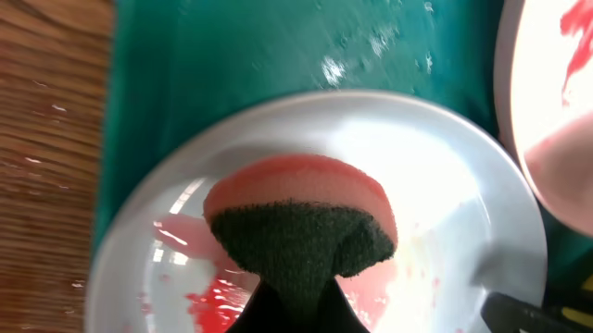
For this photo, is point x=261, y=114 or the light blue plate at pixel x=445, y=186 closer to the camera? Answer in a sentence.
Looking at point x=261, y=114 and the light blue plate at pixel x=445, y=186, what sits nearer the lens is point x=261, y=114.
